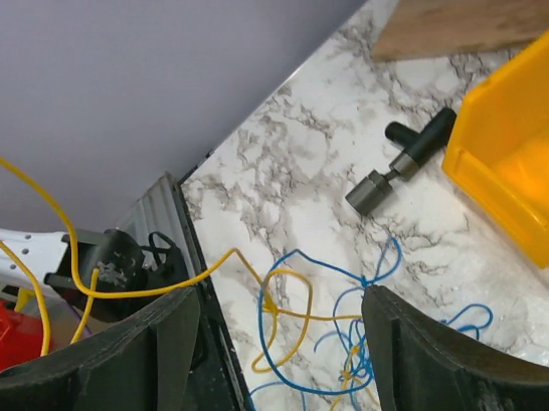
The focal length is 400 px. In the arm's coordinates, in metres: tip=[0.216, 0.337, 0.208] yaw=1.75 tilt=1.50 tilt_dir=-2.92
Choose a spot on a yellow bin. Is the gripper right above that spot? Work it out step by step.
Yellow bin: at (530, 151)
Going straight down, the gripper lands at: (436, 400)
Error right in the image ≈ 0.120 m
Error up in the image ≈ 0.178 m
Image right, in the arm's axes = (cos(yaw), sin(yaw)) = (cos(1.75), sin(1.75)) = (-0.178, 0.984)
Image up, in the arm's axes = (-sin(yaw), cos(yaw)) = (-0.984, -0.178)
Move = error right × image right + error up × image up = 0.120 × (-0.178, 0.984) + 0.178 × (-0.984, -0.178) = (-0.197, 0.086) m
Target = tip + move = (0.216, 0.337) + (-0.197, 0.086) = (0.019, 0.423) m
Distance to move = √((-0.197)² + 0.086²) = 0.215 m
Lined up (within 0.02 m)? 0.215 ≥ 0.02, so no
